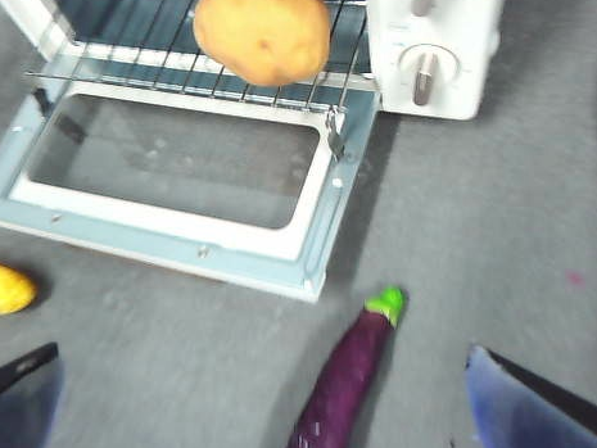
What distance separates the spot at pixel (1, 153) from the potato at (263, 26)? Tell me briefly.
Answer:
Around 10.4 inches.
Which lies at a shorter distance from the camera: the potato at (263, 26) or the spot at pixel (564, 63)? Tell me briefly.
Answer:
The potato at (263, 26) is closer to the camera.
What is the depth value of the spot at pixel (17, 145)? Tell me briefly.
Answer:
Roughly 18.5 inches from the viewpoint.
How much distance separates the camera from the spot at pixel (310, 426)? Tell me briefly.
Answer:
Depth: 12.8 inches.
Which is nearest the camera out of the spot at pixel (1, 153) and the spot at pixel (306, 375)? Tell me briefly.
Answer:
the spot at pixel (306, 375)
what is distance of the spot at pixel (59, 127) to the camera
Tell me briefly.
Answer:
It's roughly 20.2 inches from the lens.
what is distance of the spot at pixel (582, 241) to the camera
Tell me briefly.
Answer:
The depth is 15.3 inches.
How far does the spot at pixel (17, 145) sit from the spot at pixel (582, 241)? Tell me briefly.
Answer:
It's about 16.9 inches.
